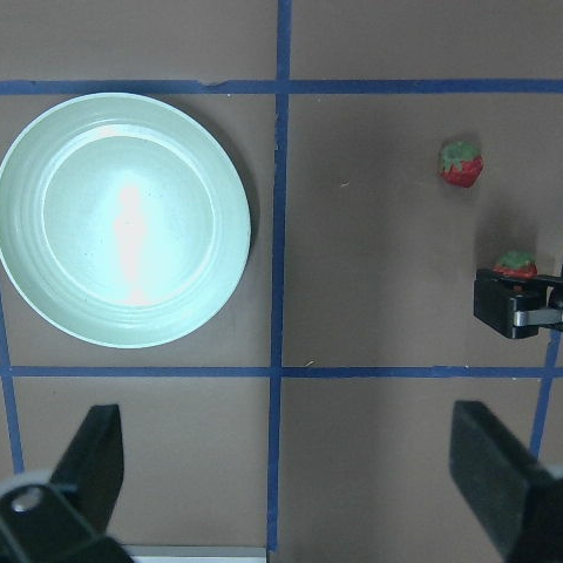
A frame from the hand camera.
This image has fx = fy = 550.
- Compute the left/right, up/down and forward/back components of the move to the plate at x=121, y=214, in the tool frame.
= left 117 millimetres, up 32 millimetres, forward 288 millimetres
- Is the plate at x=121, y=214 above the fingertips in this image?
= yep
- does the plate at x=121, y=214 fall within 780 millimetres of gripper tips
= yep
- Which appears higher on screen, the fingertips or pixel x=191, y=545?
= the fingertips
